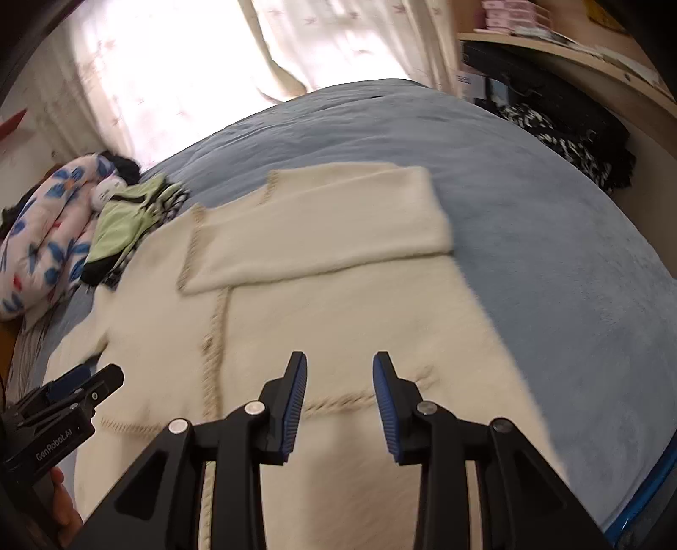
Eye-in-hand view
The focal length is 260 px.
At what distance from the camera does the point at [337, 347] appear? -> 21.3 cm
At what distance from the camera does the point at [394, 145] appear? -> 43.5 cm
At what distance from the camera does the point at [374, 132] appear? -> 49.6 cm
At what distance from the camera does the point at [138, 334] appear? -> 28.6 cm
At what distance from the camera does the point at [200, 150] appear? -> 83.5 cm
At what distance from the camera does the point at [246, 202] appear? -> 42.3 cm
